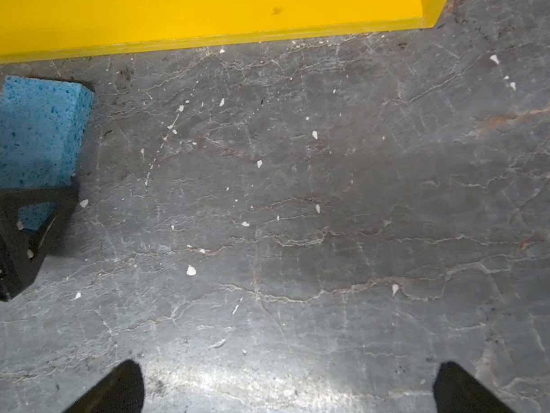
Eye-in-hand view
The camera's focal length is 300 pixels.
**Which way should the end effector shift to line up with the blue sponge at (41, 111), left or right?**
left

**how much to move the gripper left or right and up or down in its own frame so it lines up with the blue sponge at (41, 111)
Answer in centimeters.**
21.7 to the left / 3.8 up

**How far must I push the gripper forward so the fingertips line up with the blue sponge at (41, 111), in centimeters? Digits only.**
19.8

